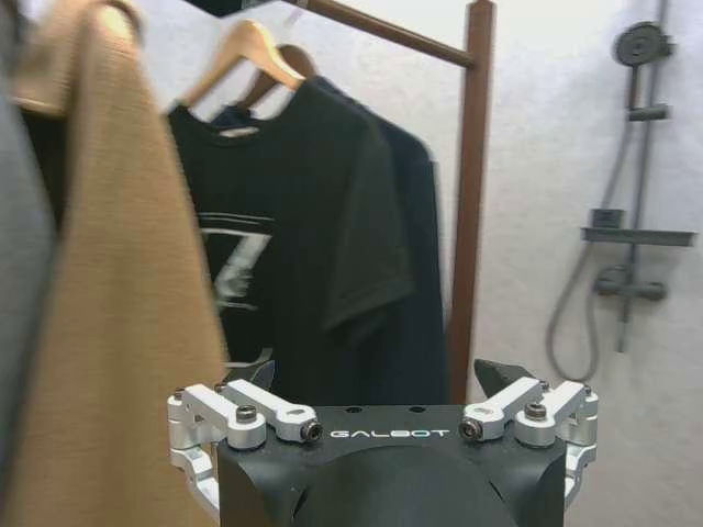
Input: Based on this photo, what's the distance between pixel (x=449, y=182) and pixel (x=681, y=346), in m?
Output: 0.876 m.
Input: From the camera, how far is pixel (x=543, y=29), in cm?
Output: 142.7 cm.
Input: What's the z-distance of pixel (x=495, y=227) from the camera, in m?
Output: 1.544 m.
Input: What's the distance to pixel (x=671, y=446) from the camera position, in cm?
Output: 128.9 cm.
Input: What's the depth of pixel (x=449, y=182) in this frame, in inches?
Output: 61.8 in.
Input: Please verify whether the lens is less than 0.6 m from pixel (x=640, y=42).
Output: No.
